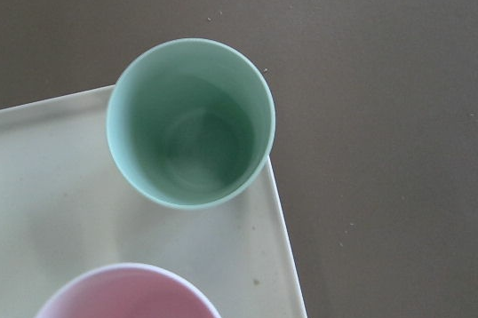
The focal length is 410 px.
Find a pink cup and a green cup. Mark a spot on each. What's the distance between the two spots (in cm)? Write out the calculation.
Pink cup: pixel (125, 306), depth ≈ 20.6 cm
Green cup: pixel (190, 112), depth ≈ 25.8 cm
Offset across the image ≈ 10.6 cm
Depth offset = 25.8 - 20.6 = 5.2 cm
Straight-line distance = sqrt(offset across the image^2 + depth offset^2) = sqrt(10.6^2 + 5.2^2) = 11.8 cm
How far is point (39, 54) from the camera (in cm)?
28.8
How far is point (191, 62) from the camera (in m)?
0.201
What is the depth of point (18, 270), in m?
0.262
